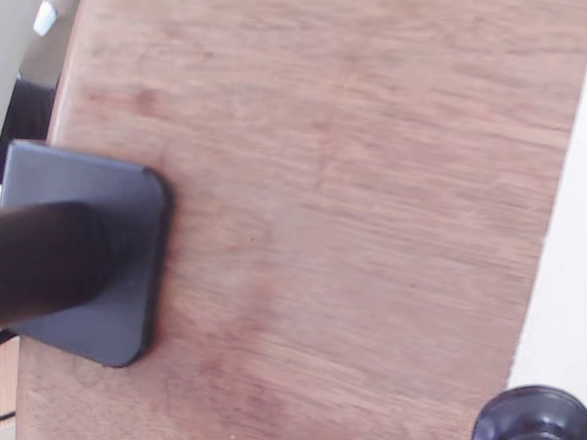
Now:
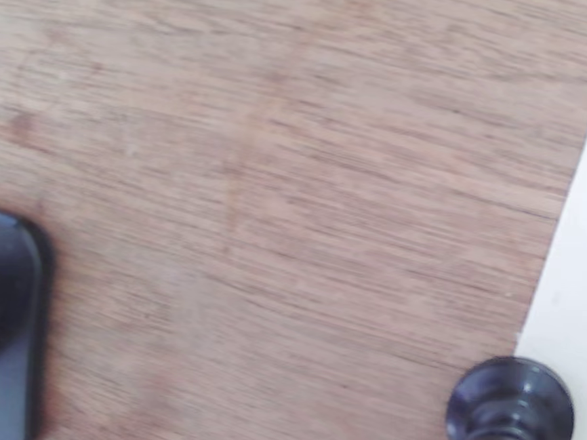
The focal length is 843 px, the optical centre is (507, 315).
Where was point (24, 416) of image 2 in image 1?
[141, 329]
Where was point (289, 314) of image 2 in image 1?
[366, 232]
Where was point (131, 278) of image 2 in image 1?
[239, 212]
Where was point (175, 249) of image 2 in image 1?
[276, 187]
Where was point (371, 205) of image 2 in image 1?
[428, 146]
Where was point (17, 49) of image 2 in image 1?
[141, 40]
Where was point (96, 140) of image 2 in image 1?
[212, 108]
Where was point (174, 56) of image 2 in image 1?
[274, 43]
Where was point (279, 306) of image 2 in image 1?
[358, 226]
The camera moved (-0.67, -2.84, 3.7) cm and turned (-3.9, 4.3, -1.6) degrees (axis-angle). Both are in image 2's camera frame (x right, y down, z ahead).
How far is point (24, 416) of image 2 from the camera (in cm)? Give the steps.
Match in image 1: (141, 329)
Lens distortion: too large to triangulate
Estimated depth ≈ 12.4 cm
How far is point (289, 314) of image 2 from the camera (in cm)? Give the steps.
Match in image 1: (366, 232)
Lens distortion: too large to triangulate
Estimated depth ≈ 12.3 cm
